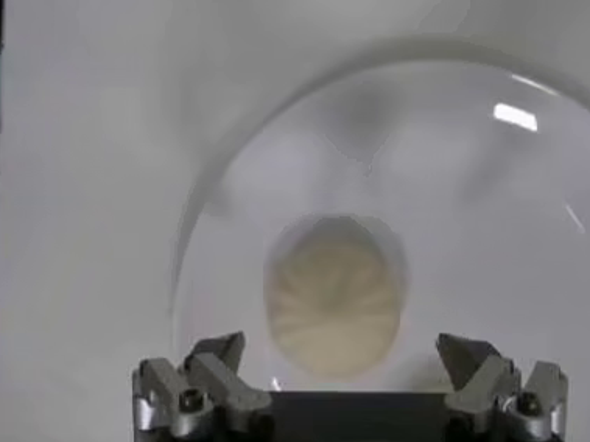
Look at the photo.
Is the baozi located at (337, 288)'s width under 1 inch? nope
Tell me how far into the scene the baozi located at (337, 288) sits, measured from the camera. 32.1 centimetres
